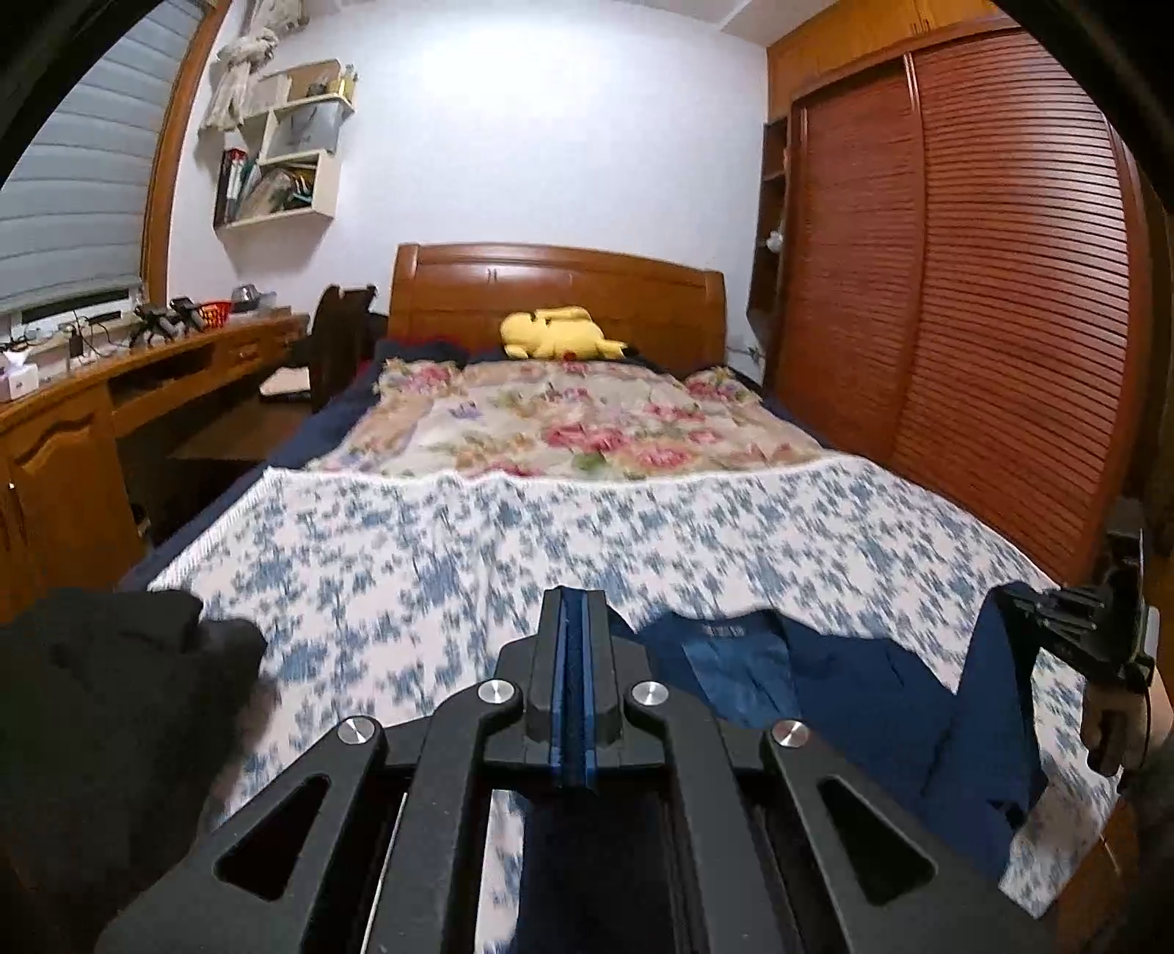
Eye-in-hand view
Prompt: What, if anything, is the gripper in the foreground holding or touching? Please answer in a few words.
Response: A dark blue garment

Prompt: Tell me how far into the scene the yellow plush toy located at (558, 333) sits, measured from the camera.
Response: The depth is 4.9 ft.

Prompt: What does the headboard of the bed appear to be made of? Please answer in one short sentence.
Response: The headboard appears to be made of wood.

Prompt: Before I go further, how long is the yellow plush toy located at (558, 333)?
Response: Maybe 1.2 ft.

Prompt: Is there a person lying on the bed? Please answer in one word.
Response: No

